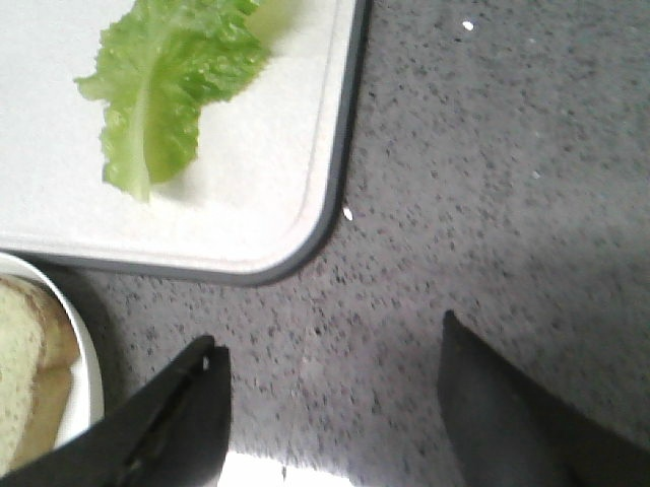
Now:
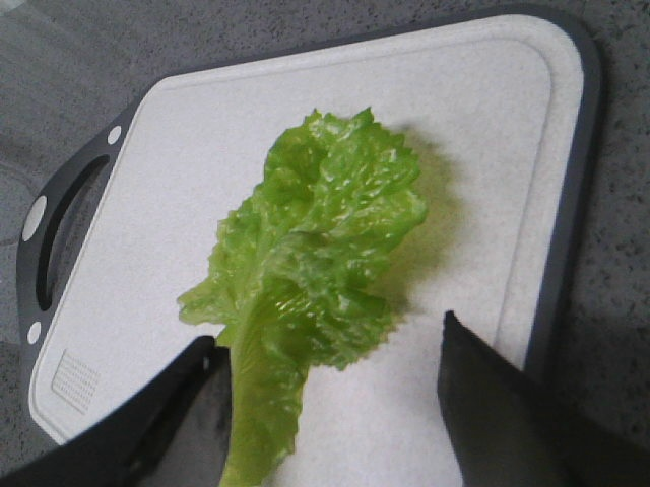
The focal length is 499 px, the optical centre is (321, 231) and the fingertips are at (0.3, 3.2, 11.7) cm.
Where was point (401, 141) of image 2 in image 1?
out of view
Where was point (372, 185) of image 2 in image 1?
out of view
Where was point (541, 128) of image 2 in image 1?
out of view
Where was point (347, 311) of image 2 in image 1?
[236, 40]
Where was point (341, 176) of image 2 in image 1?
out of view
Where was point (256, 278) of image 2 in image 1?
[152, 48]
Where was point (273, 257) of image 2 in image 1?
[173, 18]
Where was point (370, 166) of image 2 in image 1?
out of view
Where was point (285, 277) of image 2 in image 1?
[186, 28]
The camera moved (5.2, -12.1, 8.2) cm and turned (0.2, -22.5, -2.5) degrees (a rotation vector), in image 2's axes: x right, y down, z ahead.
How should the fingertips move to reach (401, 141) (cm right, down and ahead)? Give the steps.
Same point in image 1: out of view, so can't triangulate
Depth by eye ≈ 18.1 cm
Right of the camera = (x - centre x) * depth / focal length = (401 - 321) * 18.1 / 499 = 2.9 cm
Down from the camera = (y - centre y) * depth / focal length = (141 - 231) * 18.1 / 499 = -3.3 cm
Offset = (right, down, depth) - fingertips = (2.9, -3.3, 18.1) - (0.3, 3.2, 11.7) = (2.6, -6.5, 6.4) cm
Between the fingers? no
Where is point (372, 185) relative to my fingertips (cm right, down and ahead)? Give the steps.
Same point in image 1: out of view, so can't triangulate
Depth by eye ≈ 17.6 cm
Right of the camera = (x - centre x) * depth / focal length = (372 - 321) * 17.6 / 499 = 1.8 cm
Down from the camera = (y - centre y) * depth / focal length = (185 - 231) * 17.6 / 499 = -1.6 cm
Offset = (right, down, depth) - fingertips = (1.8, -1.6, 17.6) - (0.3, 3.2, 11.7) = (1.5, -4.8, 5.9) cm
Between the fingers? no
